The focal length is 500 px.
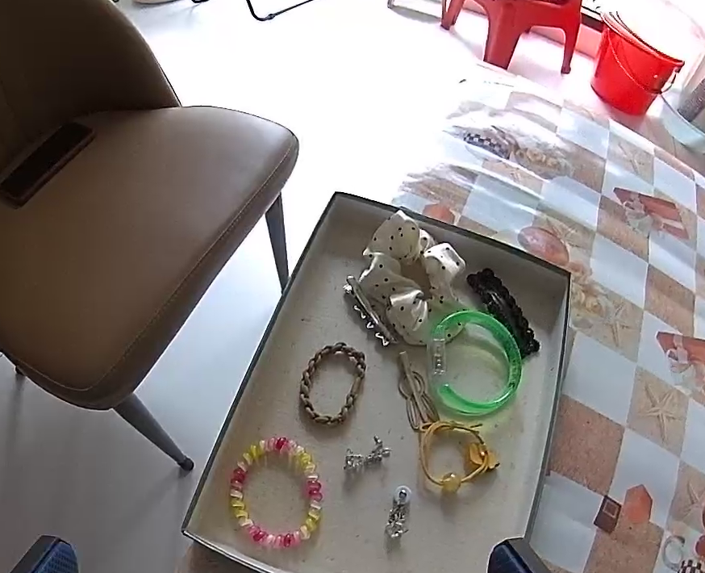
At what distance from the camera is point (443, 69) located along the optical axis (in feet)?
5.31

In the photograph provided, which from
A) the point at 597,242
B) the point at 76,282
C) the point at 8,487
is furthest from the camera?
the point at 8,487

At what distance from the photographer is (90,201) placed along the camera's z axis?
607mm

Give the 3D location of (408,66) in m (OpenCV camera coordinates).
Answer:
(0.210, -0.770, 1.610)

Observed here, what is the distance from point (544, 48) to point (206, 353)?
5.864 feet

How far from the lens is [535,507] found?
0.940 ft

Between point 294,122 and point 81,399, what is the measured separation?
3.638ft

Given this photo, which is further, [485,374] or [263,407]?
[485,374]

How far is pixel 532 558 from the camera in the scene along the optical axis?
0.300 feet

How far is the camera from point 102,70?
2.188 ft

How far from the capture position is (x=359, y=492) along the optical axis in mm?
313

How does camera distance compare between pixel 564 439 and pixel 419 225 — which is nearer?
pixel 564 439

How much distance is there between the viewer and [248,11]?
1.81 m

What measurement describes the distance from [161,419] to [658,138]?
6.180 feet

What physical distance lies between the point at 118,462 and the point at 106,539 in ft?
0.51

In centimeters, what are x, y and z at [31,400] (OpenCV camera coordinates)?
(-68.4, 21.7, 88.4)

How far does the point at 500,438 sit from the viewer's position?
1.125 ft

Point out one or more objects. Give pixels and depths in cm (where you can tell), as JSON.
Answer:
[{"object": "black clip", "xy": [503, 311], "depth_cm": 39.3}, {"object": "green bangle", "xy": [477, 362]}, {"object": "grey tray", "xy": [557, 404]}, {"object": "pink-yellow bead bracelet", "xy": [275, 489]}, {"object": "yellow hair tie", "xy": [453, 458]}, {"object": "brown chair", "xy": [115, 237], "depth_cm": 57.2}]
